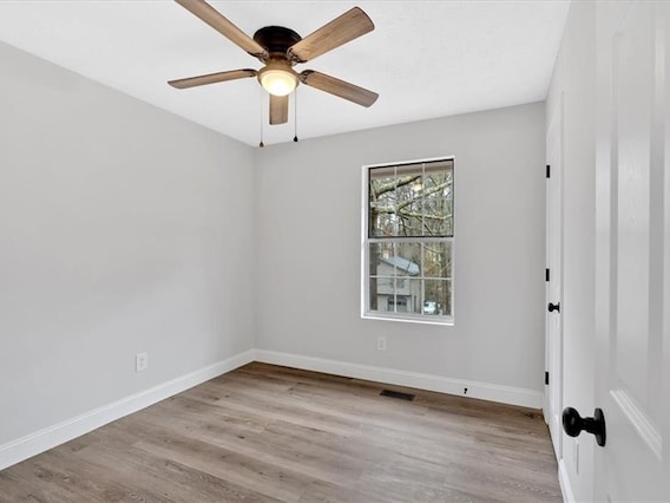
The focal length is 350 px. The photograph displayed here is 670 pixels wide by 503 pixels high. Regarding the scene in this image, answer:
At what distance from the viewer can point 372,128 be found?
353 centimetres

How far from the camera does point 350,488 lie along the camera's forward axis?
1954mm

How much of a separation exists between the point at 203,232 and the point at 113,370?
1417 mm

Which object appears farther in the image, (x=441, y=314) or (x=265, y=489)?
(x=441, y=314)

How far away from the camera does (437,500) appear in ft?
6.05

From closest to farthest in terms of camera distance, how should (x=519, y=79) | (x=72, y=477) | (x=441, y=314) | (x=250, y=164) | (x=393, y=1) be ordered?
(x=393, y=1) < (x=72, y=477) < (x=519, y=79) < (x=441, y=314) < (x=250, y=164)

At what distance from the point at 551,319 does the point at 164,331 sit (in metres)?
3.13

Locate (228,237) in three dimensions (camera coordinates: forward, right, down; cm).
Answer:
(385, -115, -15)

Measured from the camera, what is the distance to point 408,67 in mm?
2381

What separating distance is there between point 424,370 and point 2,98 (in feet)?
12.0

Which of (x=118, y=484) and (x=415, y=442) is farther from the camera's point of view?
(x=415, y=442)

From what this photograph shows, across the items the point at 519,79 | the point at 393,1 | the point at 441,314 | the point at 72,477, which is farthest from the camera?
the point at 441,314

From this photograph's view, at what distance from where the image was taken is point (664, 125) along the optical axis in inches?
17.7

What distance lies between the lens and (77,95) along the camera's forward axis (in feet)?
8.41

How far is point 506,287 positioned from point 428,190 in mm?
1129

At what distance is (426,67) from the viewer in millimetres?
2370

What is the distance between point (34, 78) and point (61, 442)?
7.92ft

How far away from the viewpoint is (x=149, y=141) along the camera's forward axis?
3043mm

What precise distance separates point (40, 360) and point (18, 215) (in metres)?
0.95

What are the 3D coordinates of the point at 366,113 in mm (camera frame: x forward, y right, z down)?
(3177, 287, -1242)

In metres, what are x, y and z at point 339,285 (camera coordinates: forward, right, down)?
(3.70, 0.05, 0.35)

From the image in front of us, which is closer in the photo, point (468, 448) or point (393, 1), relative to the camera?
point (393, 1)

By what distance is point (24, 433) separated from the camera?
7.46ft
